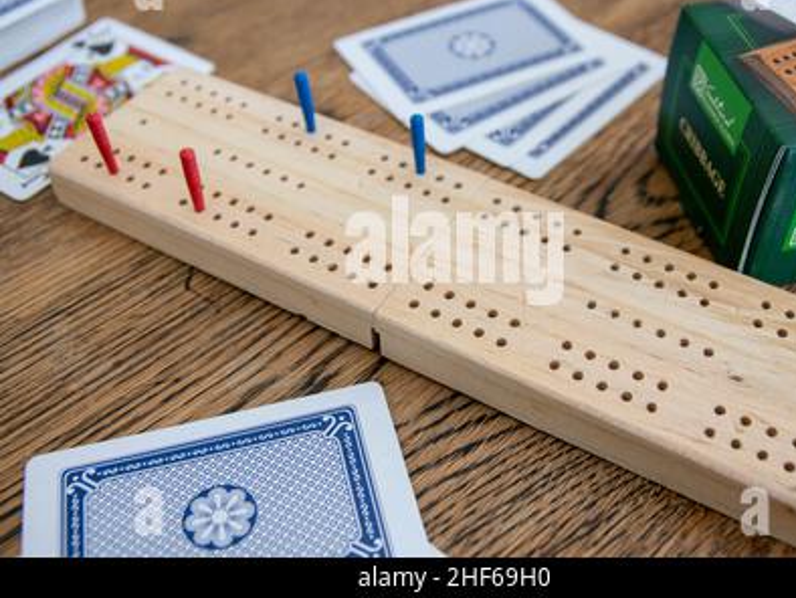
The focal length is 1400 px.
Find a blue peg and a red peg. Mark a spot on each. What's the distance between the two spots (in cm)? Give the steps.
Blue peg: pixel (306, 100), depth ≈ 41.1 cm
Red peg: pixel (192, 178), depth ≈ 38.9 cm
Gap across the image ≈ 3.8 cm
Depth gap = 41.1 - 38.9 = 2.2 cm
Total distance = √(gap across the image² + depth gap²) = √(3.8² + 2.2²) = 4.4 cm
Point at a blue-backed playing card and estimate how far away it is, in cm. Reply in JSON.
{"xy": [233, 485], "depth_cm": 34.9}
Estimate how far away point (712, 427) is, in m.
0.343
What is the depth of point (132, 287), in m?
0.398
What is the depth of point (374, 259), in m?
0.382
